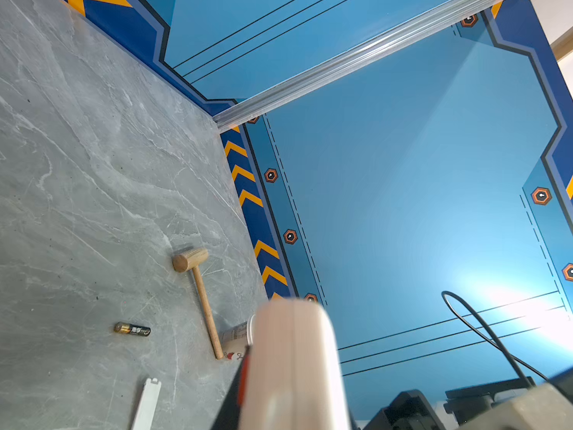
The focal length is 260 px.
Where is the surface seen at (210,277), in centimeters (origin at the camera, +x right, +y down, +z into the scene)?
(-14.9, 11.4, 50.3)

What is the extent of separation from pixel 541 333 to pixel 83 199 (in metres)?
1.042

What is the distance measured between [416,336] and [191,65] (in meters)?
0.902

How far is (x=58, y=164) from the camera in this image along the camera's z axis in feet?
0.925

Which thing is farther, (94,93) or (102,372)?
(94,93)

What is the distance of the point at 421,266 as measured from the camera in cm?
75.3

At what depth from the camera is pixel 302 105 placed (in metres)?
0.826

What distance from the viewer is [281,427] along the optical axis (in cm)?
6.5

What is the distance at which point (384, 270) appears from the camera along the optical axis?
773mm

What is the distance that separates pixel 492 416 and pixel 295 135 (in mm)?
788

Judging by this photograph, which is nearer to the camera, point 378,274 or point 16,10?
point 16,10

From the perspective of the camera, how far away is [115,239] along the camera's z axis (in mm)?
323

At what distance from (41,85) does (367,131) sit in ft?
2.388

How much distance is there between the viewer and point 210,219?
1.892ft

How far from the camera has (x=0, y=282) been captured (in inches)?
8.11

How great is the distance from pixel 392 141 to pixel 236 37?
0.497 m

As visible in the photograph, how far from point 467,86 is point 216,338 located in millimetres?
876

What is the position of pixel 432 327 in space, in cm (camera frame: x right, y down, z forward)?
(41.7, 29.8, 74.6)

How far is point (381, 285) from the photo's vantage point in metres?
0.774

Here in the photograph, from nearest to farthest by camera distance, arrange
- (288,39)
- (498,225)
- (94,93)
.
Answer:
(94,93)
(288,39)
(498,225)

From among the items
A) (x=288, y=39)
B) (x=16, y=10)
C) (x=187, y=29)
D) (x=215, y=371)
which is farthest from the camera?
(x=288, y=39)

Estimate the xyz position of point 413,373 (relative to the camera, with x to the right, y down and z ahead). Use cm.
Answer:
(36.5, 42.5, 75.5)

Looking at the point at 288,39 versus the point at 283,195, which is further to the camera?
the point at 283,195
